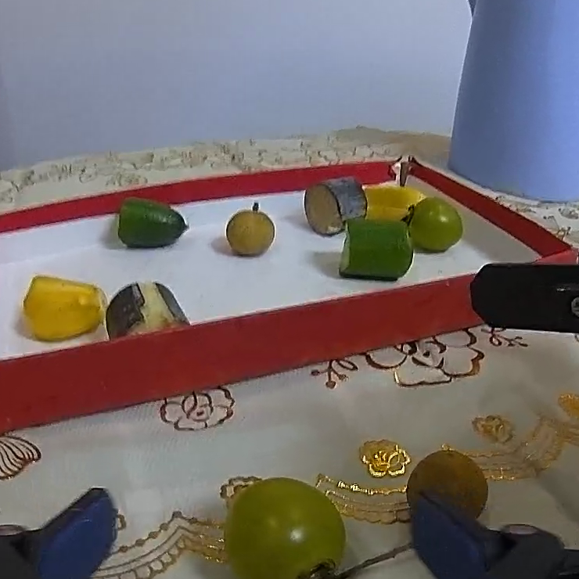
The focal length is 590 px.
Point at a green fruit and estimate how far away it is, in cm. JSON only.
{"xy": [283, 530], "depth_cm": 15.5}
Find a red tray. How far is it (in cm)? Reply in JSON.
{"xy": [23, 383], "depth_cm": 21.2}
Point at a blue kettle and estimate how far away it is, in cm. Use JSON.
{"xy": [531, 128], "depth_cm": 47.2}
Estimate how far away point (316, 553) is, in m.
0.15
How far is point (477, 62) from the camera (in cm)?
47.9
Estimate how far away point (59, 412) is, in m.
0.23
